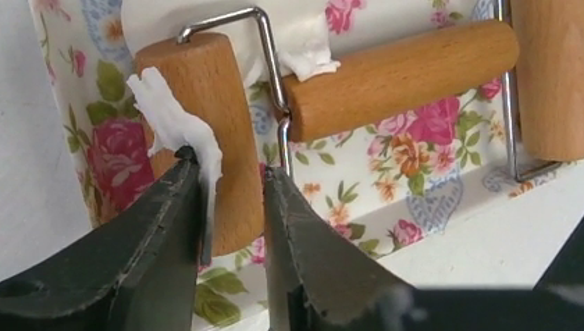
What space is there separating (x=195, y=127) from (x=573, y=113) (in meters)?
0.153

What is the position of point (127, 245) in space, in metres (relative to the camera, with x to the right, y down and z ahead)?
(-0.025, 0.012, 0.091)

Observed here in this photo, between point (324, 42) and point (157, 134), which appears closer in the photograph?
point (157, 134)

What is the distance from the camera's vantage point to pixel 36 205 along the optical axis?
174 mm

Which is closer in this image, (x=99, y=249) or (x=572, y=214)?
(x=99, y=249)

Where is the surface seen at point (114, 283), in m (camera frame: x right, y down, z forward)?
(-0.023, 0.015, 0.077)

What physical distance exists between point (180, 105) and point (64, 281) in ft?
0.285

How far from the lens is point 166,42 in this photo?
16.4 cm

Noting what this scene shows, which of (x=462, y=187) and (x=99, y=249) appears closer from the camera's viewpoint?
(x=99, y=249)

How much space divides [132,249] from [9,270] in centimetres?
10.6

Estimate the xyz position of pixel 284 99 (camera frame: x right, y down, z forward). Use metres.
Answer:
(-0.003, -0.020, 0.183)

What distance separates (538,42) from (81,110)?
165 mm

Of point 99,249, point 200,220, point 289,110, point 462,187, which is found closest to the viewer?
point 99,249

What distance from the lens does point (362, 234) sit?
0.747 ft

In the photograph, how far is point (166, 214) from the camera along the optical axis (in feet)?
0.352

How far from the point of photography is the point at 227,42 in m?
0.159

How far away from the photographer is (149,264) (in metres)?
0.088

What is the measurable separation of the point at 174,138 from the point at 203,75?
0.060 feet

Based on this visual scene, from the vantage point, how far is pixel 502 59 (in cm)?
21.9

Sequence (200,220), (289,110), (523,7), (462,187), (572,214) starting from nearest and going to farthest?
(200,220) → (289,110) → (523,7) → (462,187) → (572,214)

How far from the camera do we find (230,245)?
173mm

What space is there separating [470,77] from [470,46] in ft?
0.035

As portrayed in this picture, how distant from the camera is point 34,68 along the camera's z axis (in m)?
0.164
